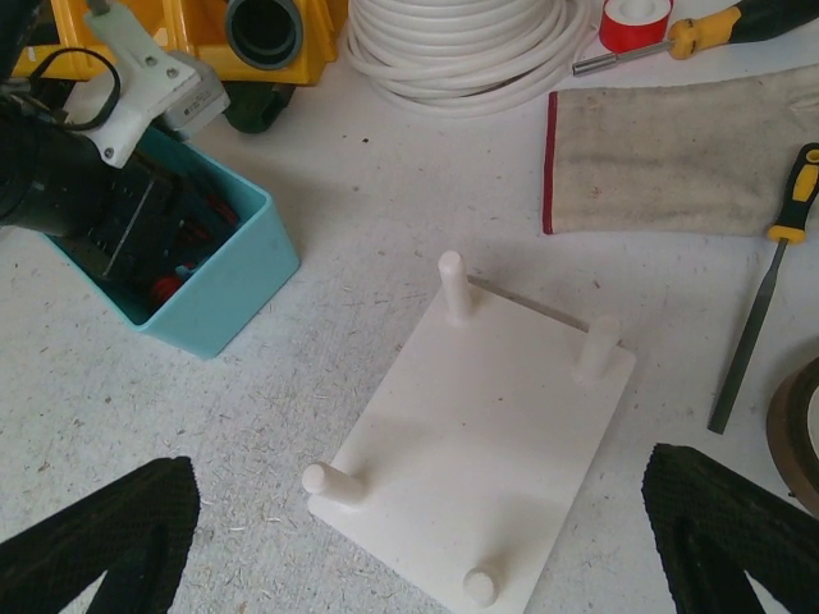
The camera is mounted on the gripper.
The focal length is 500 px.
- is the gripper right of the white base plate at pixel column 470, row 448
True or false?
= false
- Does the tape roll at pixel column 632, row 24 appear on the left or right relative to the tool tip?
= right
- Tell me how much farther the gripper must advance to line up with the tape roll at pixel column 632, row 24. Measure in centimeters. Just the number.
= 36.1
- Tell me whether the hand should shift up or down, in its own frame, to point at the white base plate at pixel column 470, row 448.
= down
